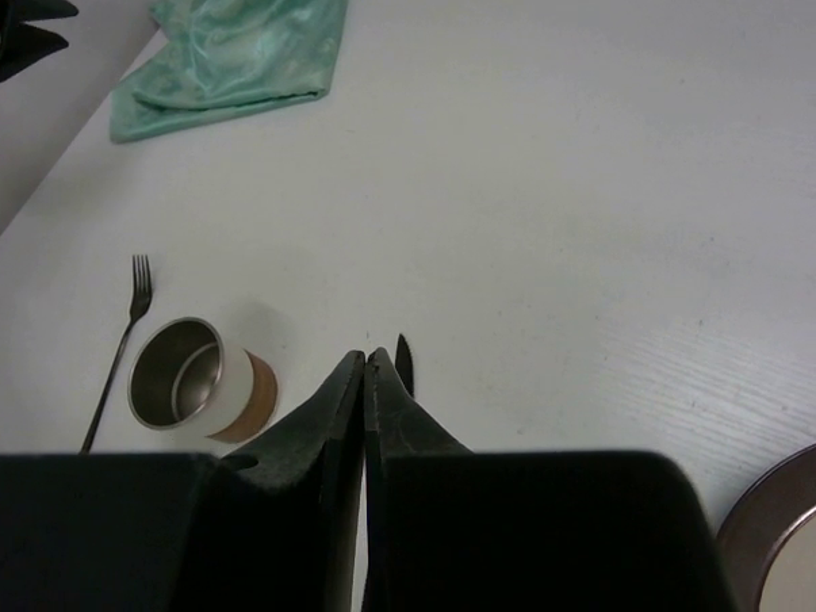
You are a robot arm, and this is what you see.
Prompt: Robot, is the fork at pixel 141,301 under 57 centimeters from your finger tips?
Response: Yes

